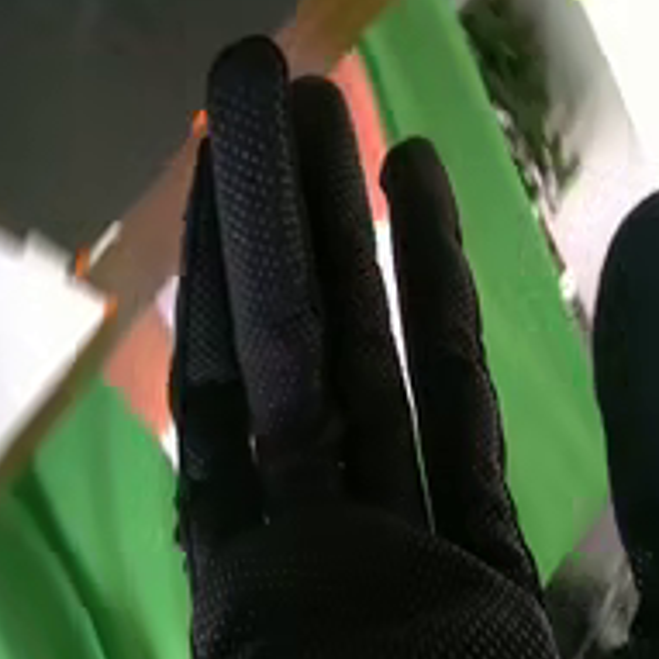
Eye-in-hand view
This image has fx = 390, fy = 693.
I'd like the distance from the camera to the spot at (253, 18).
About 31.1cm.
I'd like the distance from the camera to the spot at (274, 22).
About 33.2cm.
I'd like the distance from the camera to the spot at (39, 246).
About 28.4cm.
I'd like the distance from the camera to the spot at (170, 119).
About 30.9cm.
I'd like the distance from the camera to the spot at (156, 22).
About 24.7cm.
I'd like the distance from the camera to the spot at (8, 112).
About 21.2cm.
